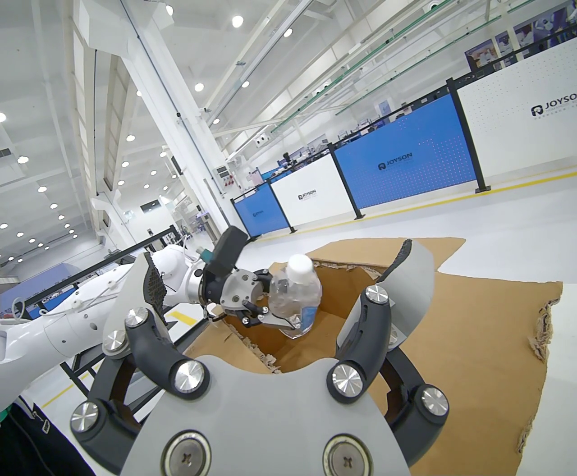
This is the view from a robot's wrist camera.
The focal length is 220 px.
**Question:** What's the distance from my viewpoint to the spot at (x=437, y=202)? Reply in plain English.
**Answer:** The image puts the spot at (x=437, y=202) at a depth of 8.0ft.

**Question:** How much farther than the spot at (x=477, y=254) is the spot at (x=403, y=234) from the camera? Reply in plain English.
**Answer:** The extra depth of the spot at (x=403, y=234) over the spot at (x=477, y=254) is 2.5ft.

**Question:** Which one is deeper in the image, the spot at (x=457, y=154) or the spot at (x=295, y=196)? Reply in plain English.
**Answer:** In this photo, of the spot at (x=295, y=196) and the spot at (x=457, y=154), the more distant one is the spot at (x=295, y=196).

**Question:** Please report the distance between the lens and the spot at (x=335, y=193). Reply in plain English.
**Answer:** In this image, the depth of the spot at (x=335, y=193) is roughly 11.1ft.

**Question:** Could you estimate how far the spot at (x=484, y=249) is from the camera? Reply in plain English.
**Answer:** From the lens, the spot at (x=484, y=249) is about 4.6ft away.

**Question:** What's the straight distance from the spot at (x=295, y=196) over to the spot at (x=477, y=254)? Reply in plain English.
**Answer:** The distance of the spot at (x=295, y=196) from the spot at (x=477, y=254) is about 9.2ft.

